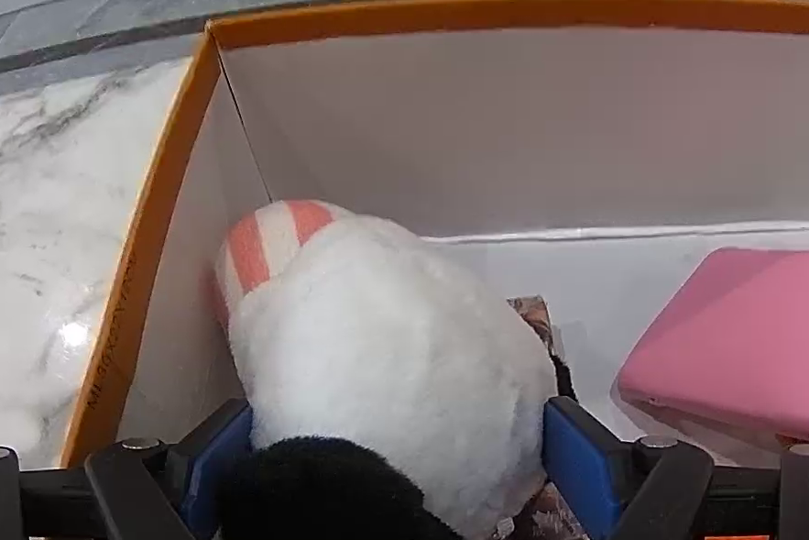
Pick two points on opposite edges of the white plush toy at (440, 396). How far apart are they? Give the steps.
Actual span ≈ 6.6 cm
Edge pixels: (247, 398), (556, 396)
Apparent span = √((556 - 247)² + (398 - 396)²) = 309 px
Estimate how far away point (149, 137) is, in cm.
35.4
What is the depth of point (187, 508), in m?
0.097
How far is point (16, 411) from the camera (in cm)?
25.8
